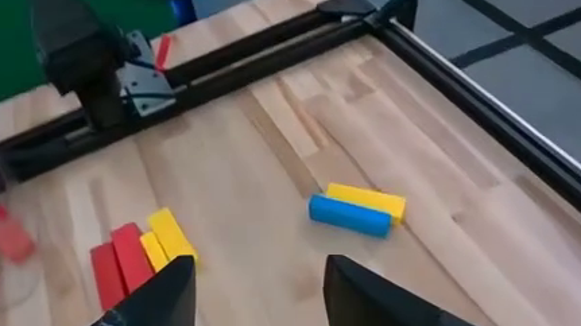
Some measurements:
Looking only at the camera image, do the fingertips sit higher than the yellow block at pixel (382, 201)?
No.
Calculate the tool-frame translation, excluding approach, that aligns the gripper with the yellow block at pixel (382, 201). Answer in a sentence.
Go 13.4 cm to the right and 9.0 cm down.
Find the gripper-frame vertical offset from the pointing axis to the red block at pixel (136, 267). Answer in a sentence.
In the gripper frame, the vertical correction needed to align with the red block at pixel (136, 267) is 15.6 cm down.
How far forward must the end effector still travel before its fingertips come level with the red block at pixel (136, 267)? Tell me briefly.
Close to 28.6 cm.
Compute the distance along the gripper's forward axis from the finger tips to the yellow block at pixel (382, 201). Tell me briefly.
About 29.5 cm, forward only.
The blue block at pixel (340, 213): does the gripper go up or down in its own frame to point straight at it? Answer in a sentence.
In the end effector's frame, the vertical direction toward the blue block at pixel (340, 213) is down.
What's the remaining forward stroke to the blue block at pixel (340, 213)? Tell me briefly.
28.9 cm.
